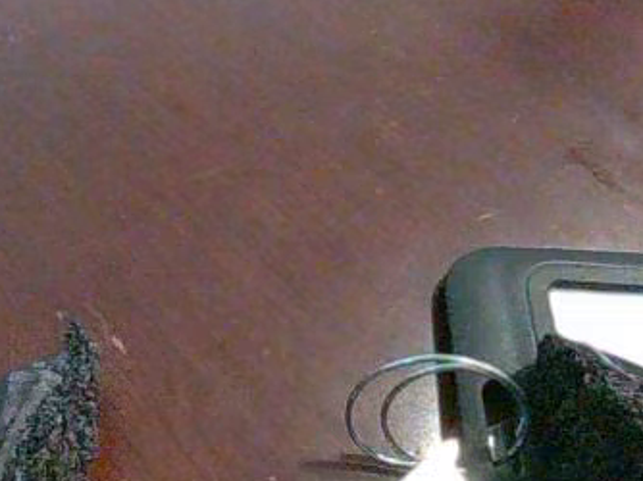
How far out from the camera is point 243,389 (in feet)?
0.377

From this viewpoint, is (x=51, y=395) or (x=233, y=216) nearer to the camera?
(x=51, y=395)

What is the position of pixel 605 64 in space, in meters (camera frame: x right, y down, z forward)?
(0.057, -0.036, 0.166)

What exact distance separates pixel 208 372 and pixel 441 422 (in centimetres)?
3.6

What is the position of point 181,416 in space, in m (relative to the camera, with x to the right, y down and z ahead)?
(-0.021, 0.026, 0.111)

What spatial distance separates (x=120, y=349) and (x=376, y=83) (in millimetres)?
75

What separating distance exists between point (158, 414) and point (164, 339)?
0.013 meters

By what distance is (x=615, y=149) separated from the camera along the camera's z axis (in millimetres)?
154

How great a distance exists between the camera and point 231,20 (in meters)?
0.164

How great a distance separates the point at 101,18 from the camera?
160mm

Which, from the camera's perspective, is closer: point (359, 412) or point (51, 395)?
point (51, 395)

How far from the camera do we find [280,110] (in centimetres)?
15.0

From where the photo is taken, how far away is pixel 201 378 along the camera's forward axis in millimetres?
115

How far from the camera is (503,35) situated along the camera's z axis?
169mm

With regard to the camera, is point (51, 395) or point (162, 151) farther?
point (162, 151)

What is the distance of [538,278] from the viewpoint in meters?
0.118

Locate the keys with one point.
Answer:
(437, 449)

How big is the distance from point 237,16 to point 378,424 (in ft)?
0.305
